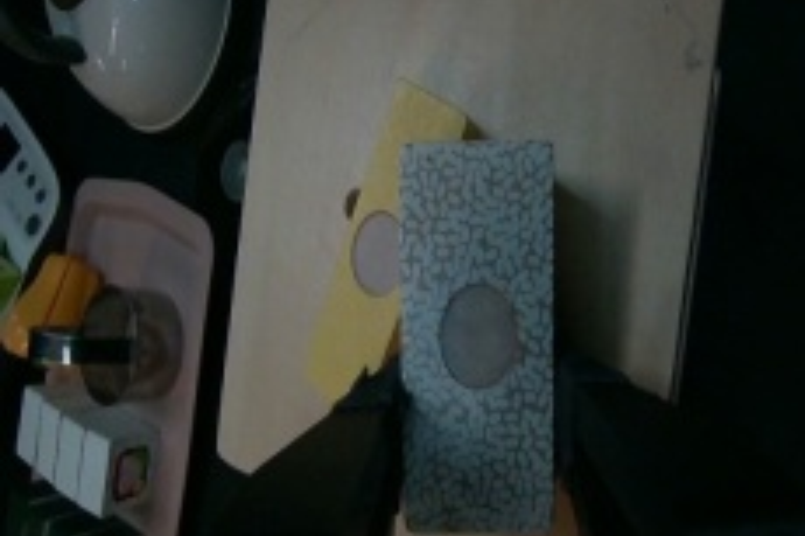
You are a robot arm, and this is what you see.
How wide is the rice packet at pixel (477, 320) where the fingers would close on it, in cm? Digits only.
3.3
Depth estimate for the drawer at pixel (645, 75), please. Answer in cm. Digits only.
14.4
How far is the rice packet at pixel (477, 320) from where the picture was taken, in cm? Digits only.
12.2
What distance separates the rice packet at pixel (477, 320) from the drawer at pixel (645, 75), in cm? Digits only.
6.9
